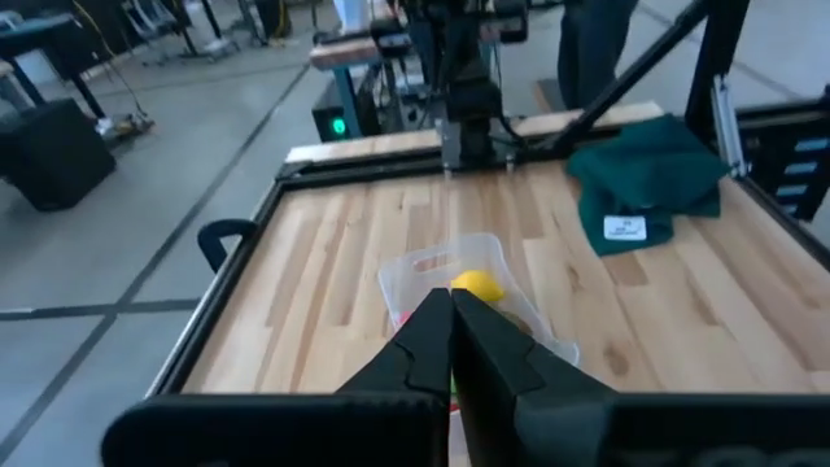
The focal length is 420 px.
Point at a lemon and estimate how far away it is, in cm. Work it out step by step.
Location: (474, 276)
Opposite edges: (459, 276), (503, 294)
Size in pixels = √((503 − 459)² + (294 − 276)²) = 48 px
Actual size ≈ 5.3 cm
Distance from the camera = focal length × actual size ÷ size in pixels = 420 × 5.3 ÷ 48 = 46.4 cm
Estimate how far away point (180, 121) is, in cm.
372.1
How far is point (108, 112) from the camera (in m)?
4.023
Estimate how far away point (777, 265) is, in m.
0.466
